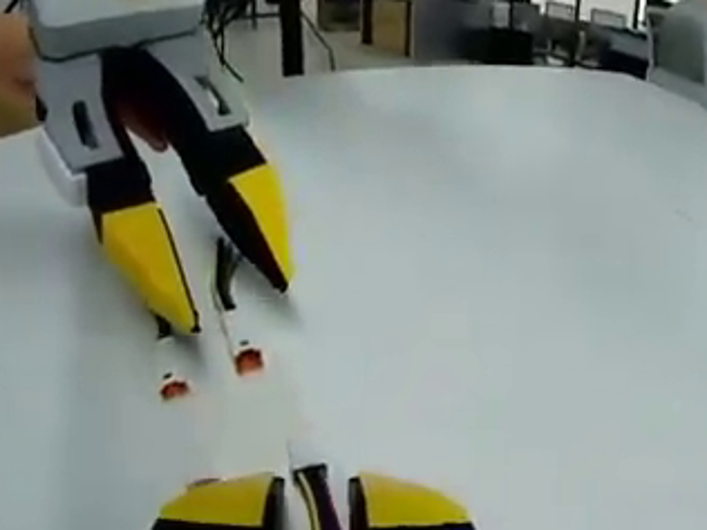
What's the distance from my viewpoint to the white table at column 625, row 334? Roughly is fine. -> Maybe 19 cm.
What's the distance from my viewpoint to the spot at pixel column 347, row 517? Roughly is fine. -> Maybe 12 cm.
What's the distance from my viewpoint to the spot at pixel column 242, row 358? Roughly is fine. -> Maybe 17 cm.
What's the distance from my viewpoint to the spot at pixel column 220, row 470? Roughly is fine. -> Maybe 13 cm.
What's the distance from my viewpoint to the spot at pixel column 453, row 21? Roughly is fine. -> Maybe 445 cm.
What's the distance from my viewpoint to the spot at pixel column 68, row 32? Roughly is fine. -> Maybe 15 cm.
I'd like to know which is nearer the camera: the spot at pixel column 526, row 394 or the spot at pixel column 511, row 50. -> The spot at pixel column 526, row 394 is closest.
